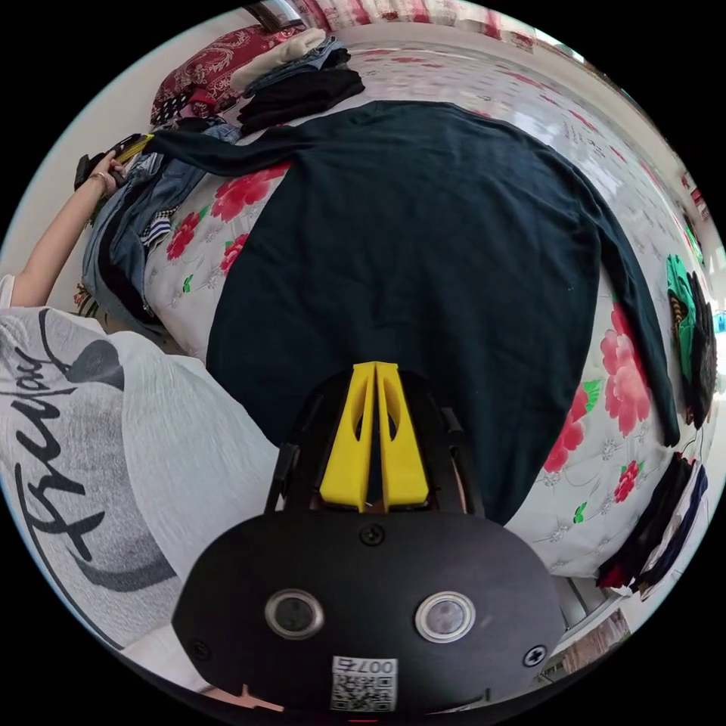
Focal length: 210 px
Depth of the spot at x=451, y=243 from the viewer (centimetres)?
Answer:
Estimated at 20.9 centimetres.
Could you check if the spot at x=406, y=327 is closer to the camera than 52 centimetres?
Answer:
Yes.
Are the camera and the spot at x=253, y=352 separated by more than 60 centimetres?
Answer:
No.
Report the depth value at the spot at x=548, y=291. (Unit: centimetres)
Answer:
Around 18.9 centimetres.
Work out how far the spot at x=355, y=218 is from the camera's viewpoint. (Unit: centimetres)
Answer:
Maybe 22.8 centimetres.
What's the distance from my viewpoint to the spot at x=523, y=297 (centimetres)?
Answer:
The camera is 19.5 centimetres from the spot at x=523, y=297.
